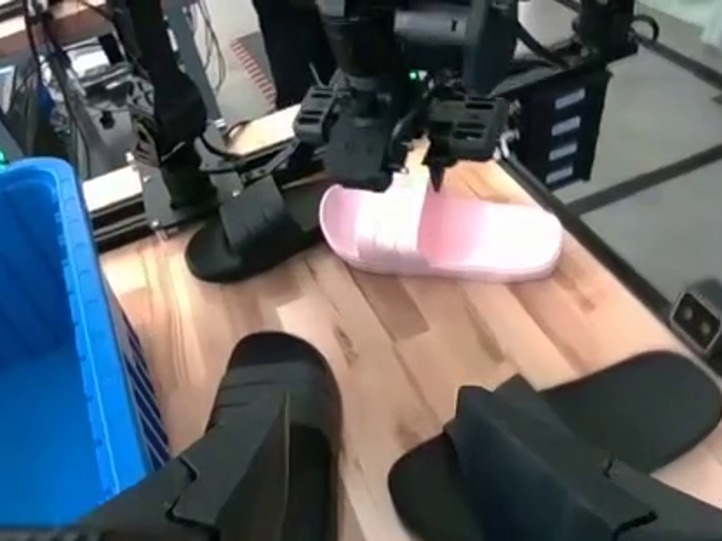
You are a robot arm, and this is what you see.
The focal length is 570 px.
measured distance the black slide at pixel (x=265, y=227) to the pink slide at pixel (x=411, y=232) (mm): 160
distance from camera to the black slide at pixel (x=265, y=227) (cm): 61.2
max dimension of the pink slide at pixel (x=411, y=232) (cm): 24.5
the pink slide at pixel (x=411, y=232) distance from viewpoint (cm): 56.2
